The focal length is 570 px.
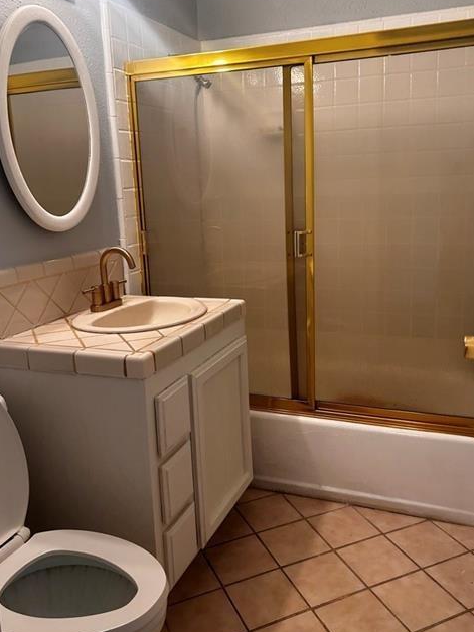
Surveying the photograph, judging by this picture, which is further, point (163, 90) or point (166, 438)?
point (163, 90)

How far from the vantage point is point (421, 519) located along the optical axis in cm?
224

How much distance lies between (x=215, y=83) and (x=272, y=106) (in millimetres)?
263

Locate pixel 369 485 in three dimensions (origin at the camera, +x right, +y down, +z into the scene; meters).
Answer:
(0.53, 0.68, 2.32)

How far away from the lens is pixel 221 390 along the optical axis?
6.39 ft

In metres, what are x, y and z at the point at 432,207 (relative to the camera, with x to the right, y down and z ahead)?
(0.79, -0.44, 2.30)

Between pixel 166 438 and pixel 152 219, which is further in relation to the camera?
pixel 152 219

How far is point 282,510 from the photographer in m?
2.33

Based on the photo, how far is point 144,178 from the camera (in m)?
2.41

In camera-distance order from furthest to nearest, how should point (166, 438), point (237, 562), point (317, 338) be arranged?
point (317, 338) > point (237, 562) > point (166, 438)

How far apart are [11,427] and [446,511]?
5.30 feet

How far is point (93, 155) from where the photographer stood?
2082 millimetres

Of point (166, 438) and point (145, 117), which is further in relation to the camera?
point (145, 117)

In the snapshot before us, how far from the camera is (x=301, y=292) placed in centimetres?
240

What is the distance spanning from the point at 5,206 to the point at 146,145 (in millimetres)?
830

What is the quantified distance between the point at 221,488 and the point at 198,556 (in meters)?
0.29

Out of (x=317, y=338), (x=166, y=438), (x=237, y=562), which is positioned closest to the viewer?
(x=166, y=438)

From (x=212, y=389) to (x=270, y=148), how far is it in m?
1.07

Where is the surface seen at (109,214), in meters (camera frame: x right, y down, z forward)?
(-0.50, -0.40, 2.24)

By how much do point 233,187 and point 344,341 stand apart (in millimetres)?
825

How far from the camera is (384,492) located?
2296 millimetres

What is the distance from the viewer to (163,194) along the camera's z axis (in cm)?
246

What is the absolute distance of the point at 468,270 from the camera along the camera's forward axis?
2.21 m
